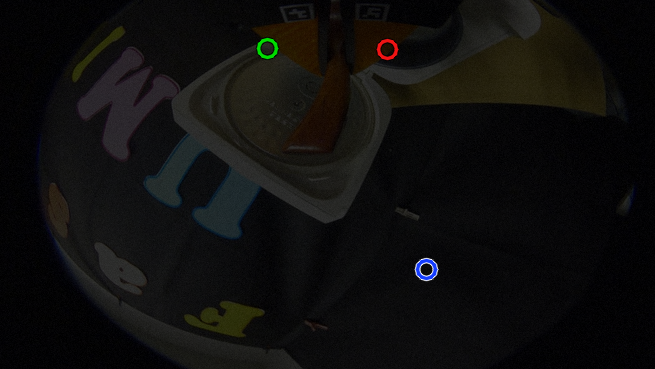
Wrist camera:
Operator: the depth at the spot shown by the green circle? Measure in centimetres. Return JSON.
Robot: {"answer_cm": 18.9}
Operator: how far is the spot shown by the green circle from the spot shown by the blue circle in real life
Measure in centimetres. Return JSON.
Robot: {"answer_cm": 87.8}
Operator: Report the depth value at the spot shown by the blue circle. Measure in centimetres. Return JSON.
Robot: {"answer_cm": 65.4}
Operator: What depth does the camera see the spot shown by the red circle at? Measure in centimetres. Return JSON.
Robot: {"answer_cm": 8.3}
